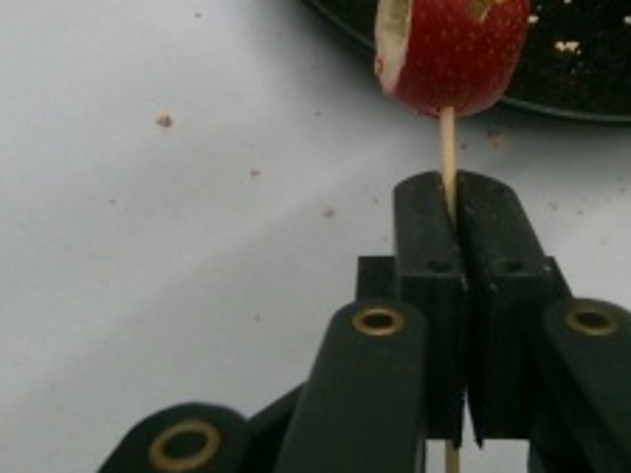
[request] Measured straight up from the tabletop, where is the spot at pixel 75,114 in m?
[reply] about 0.000 m
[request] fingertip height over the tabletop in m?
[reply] about 0.043 m
